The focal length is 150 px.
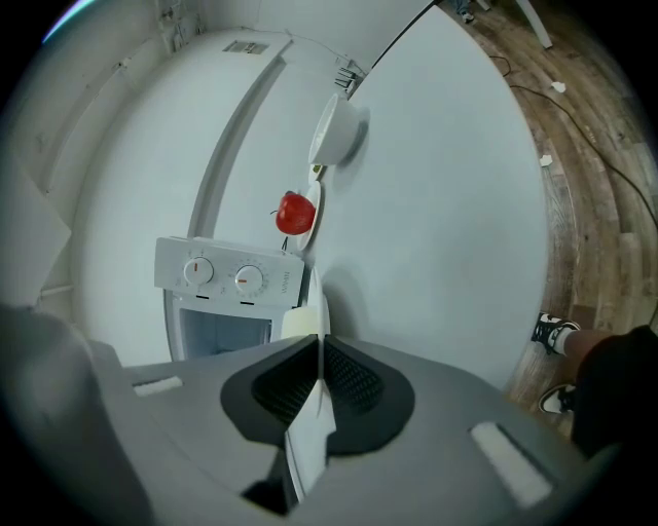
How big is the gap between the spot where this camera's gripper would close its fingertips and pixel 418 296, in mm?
73

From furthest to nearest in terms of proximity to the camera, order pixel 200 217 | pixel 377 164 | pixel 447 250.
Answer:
1. pixel 200 217
2. pixel 377 164
3. pixel 447 250

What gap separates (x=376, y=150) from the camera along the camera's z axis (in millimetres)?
142

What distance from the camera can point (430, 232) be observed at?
0.272 ft

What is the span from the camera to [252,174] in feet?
4.026

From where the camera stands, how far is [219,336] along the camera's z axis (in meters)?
0.450

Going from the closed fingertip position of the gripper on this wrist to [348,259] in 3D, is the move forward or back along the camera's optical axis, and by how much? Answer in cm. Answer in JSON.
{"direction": "forward", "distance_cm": 6.1}

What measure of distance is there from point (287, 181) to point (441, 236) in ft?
4.993

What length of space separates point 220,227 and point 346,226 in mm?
1374

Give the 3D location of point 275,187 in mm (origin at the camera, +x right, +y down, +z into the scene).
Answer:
(-482, -665, 1307)

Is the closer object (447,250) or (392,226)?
(447,250)

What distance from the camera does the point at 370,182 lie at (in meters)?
0.147

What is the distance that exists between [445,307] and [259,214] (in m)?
1.437

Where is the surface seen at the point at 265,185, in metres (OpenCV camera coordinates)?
(-0.562, -0.677, 1.275)

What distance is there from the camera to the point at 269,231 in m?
1.308

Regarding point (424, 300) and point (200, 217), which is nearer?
point (424, 300)

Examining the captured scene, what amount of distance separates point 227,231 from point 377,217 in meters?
1.396

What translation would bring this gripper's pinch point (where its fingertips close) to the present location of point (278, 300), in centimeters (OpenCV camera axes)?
(-7.6, 1.5, 14.3)

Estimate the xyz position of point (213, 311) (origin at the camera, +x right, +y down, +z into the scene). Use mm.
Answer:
(-206, 94, 236)

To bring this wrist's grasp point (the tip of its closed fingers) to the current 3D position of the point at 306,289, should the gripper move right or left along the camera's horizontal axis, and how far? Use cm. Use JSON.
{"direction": "left", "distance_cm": 3.0}

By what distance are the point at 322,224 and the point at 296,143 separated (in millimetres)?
1587

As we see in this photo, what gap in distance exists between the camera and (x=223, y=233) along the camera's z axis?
1.170 metres

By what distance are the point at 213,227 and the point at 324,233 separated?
1.338 m

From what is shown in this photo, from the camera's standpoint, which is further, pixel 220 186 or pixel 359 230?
pixel 220 186

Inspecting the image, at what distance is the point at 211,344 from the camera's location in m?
0.424

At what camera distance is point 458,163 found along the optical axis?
2.57 inches

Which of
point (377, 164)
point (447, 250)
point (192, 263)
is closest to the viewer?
point (447, 250)
